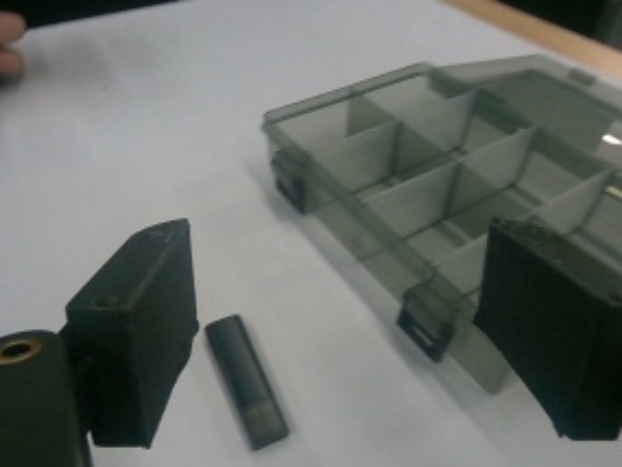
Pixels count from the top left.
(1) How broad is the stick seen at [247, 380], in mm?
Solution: About 16 millimeters.
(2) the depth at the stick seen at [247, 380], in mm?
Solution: About 199 millimeters.
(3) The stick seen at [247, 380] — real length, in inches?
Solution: About 2.4 inches.
